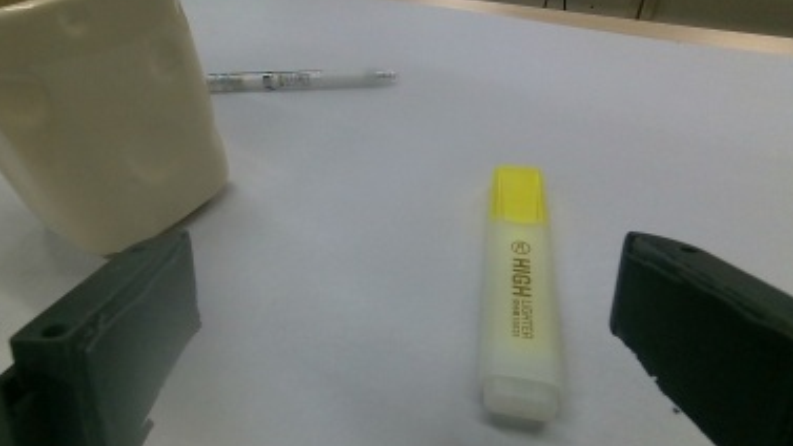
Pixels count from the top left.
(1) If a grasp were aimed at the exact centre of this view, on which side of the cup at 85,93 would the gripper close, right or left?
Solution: right
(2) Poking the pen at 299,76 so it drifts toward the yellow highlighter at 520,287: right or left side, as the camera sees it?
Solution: left
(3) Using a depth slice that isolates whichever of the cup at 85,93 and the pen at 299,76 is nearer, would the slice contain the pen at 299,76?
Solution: no
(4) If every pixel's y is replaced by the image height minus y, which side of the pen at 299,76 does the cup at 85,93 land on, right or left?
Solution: left
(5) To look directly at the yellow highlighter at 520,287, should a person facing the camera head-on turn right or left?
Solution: left
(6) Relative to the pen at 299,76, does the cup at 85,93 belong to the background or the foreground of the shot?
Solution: the foreground
